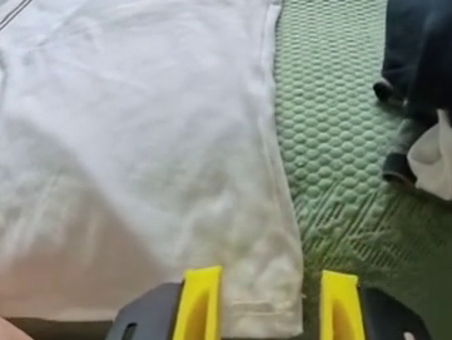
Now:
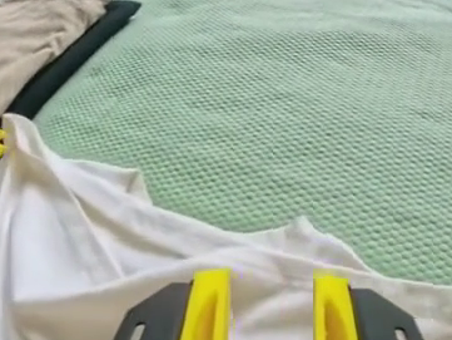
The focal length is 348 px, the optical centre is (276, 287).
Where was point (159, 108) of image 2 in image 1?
[16, 24]
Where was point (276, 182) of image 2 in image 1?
[98, 10]
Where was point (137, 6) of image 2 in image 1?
out of view
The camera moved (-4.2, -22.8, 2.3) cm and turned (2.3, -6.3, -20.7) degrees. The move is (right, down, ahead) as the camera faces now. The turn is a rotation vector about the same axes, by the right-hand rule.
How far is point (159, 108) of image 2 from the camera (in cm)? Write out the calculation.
Match in image 1: (16, 24)
Lens distortion: too large to triangulate
Estimated depth: about 30.8 cm
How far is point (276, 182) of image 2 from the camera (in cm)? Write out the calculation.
Match in image 1: (98, 10)
Lens distortion: too large to triangulate
Estimated depth: about 26.2 cm
